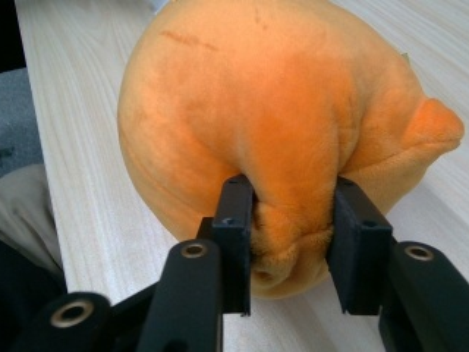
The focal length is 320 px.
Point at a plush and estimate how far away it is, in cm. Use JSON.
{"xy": [273, 94], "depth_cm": 8.0}
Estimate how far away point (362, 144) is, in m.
0.10
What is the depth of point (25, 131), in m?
1.22
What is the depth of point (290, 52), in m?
0.08
